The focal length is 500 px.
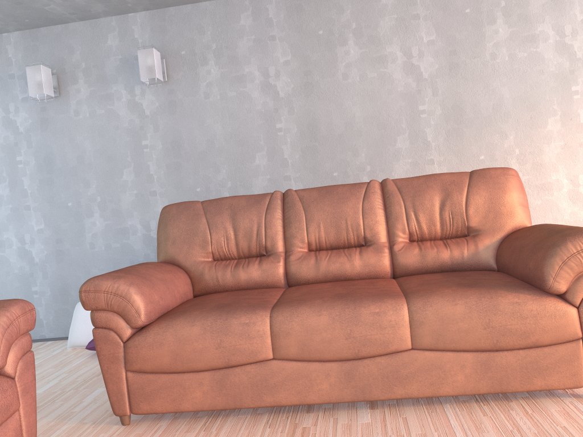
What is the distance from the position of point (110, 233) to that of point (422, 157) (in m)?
2.45

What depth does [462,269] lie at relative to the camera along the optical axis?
255 cm

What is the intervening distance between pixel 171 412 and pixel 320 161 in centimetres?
217

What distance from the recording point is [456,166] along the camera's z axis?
143 inches

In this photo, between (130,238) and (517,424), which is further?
(130,238)

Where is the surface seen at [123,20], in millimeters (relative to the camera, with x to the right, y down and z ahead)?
(-1295, -1523, 3887)

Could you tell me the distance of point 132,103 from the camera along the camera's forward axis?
3900 mm

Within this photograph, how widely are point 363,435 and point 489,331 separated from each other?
24.4 inches

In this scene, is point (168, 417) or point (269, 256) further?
point (269, 256)

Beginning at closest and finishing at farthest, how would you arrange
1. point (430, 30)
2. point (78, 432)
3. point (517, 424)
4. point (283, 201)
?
1. point (517, 424)
2. point (78, 432)
3. point (283, 201)
4. point (430, 30)

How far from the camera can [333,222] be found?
2.72m

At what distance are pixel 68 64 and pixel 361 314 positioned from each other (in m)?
3.22

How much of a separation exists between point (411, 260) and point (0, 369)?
1842 mm

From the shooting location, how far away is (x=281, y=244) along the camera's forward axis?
275 centimetres

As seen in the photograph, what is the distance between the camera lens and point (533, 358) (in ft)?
6.39

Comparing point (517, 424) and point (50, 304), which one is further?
point (50, 304)

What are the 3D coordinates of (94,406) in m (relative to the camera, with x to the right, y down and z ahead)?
(-0.95, 0.91, 2.45)

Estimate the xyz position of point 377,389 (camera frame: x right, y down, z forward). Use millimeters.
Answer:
(343, 684, 2020)

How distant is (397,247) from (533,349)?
85 centimetres

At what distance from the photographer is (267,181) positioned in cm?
380

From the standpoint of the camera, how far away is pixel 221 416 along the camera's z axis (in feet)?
7.12

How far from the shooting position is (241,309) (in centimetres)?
215

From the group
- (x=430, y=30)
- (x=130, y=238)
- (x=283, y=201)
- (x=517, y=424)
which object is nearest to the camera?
(x=517, y=424)
